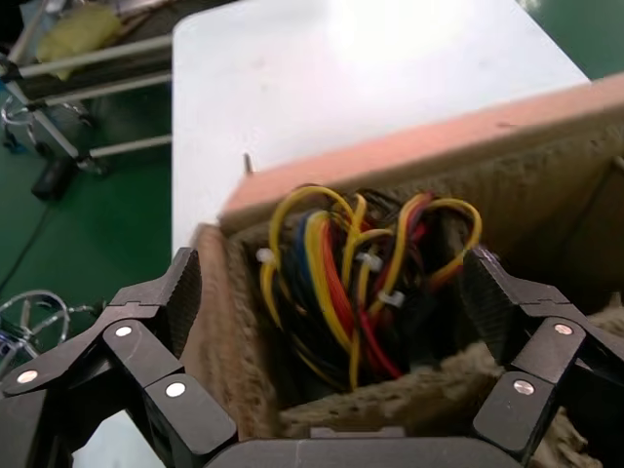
The range from the camera to the surface at [274, 108] is 64.9cm.
The image puts the brown cardboard divider box near [568, 146] at a depth of 18.7cm.
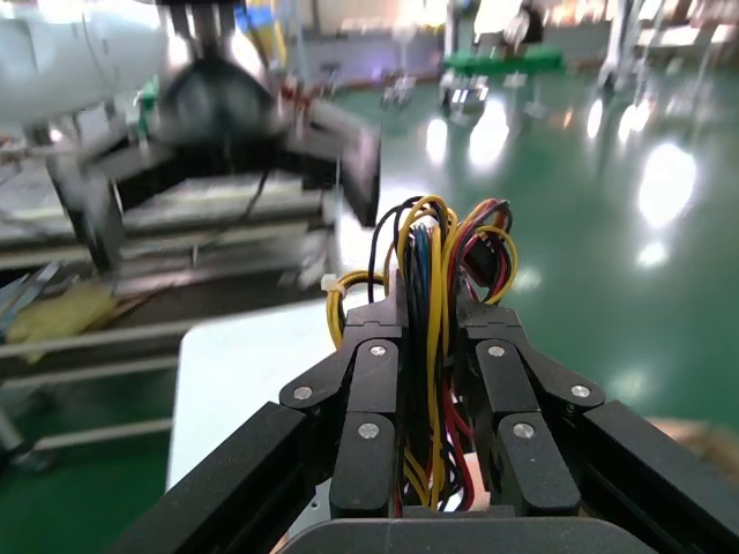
The range from the camera to the surface at [58, 75] is 48.9cm.
The image puts the surface at [114, 182] at a depth of 22.4cm.
